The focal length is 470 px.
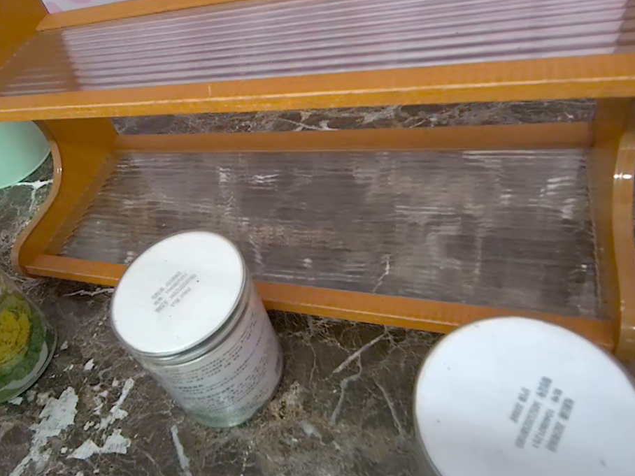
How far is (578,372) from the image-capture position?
20.4cm

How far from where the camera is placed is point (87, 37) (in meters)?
0.391

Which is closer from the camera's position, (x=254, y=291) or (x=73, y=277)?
(x=254, y=291)

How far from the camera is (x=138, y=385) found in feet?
1.146

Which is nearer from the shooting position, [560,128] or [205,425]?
[205,425]

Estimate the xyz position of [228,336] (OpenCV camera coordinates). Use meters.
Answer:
(-0.051, 0.052, 0.257)

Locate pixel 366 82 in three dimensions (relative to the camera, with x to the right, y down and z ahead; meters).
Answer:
(0.024, -0.075, 0.253)

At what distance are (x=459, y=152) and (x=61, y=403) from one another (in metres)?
0.390

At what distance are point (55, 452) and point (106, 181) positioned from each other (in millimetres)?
282

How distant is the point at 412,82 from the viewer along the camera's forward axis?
0.243m

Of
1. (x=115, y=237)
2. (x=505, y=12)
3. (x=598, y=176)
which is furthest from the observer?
(x=115, y=237)

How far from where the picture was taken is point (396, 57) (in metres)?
0.270

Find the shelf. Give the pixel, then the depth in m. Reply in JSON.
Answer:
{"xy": [322, 85], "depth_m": 0.260}

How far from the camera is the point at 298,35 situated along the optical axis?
312 mm

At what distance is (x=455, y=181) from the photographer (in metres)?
0.417

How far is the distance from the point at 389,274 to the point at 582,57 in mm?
184

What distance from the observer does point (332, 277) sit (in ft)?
1.236

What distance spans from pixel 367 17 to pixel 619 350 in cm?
23.4
